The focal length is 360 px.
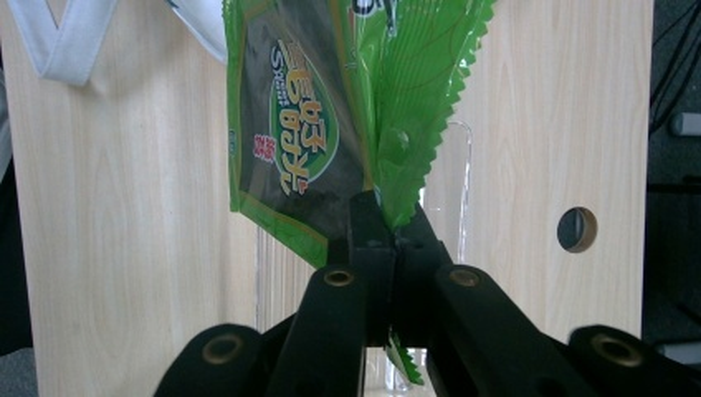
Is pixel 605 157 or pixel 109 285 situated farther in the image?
pixel 605 157

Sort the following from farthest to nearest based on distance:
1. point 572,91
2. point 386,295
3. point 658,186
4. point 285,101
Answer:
point 658,186 > point 572,91 > point 285,101 > point 386,295

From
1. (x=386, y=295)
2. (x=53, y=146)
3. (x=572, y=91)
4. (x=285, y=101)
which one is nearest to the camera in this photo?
(x=386, y=295)

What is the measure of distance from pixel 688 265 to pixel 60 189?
1.668m

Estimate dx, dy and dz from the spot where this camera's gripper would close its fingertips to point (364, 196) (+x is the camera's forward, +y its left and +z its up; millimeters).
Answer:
(-18, 5, 7)

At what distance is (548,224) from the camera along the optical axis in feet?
1.224

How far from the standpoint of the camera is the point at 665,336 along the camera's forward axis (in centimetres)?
121.1

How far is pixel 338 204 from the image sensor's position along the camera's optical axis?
0.106 metres

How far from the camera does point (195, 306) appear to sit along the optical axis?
31.7cm

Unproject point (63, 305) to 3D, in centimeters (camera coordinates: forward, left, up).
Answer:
(30.1, 24.1, -9.0)

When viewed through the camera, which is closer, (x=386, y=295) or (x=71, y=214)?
(x=386, y=295)

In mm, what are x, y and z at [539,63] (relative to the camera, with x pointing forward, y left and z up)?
(358, -191, 135)

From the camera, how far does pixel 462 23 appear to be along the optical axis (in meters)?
0.067

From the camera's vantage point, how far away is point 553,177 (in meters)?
0.370

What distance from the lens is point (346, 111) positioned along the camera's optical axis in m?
0.093

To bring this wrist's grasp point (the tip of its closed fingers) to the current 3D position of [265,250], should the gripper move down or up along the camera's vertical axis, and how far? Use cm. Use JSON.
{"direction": "down", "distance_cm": 4.1}

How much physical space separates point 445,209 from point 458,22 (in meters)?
0.297

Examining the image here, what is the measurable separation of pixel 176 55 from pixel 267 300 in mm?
227

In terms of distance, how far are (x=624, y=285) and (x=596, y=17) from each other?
28.8 cm

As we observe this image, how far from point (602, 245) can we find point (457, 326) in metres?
0.415

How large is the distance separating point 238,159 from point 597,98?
14.94 inches

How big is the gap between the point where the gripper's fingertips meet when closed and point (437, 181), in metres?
0.249

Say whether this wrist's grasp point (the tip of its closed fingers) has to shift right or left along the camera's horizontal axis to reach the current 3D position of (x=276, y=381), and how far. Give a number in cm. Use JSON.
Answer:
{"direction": "left", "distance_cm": 1.9}

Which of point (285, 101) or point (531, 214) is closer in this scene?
point (285, 101)

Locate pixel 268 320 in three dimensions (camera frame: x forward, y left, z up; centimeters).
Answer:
(32.9, 7.4, -11.2)

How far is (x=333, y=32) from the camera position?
0.091 meters

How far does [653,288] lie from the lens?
1189mm
